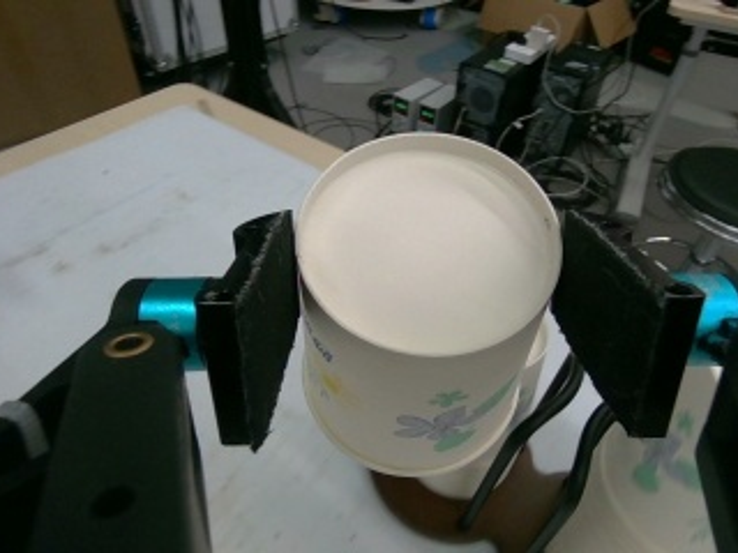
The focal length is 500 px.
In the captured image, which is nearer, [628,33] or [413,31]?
[628,33]

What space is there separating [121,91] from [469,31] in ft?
6.294

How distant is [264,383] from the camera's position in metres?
0.086

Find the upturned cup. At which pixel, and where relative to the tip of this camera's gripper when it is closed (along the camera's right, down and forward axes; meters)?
[425, 296], offset (-0.002, -0.003, -0.015)

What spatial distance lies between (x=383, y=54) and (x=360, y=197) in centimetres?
269.6

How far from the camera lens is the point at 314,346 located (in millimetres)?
111

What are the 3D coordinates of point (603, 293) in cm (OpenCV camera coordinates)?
(4.2, 0.3, 8.7)

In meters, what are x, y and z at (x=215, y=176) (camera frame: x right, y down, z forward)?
(-0.169, -0.111, 0.560)

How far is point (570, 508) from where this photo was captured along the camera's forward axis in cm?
20.4

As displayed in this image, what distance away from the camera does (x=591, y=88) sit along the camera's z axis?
5.348 feet

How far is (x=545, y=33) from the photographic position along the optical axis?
1.641m

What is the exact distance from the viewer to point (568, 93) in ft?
5.257

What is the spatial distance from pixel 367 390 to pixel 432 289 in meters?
0.025

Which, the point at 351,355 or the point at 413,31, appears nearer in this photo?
the point at 351,355

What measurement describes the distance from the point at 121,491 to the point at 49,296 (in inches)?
17.77

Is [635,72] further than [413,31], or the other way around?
[413,31]

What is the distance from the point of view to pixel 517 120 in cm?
167.6

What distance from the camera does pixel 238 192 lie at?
540mm
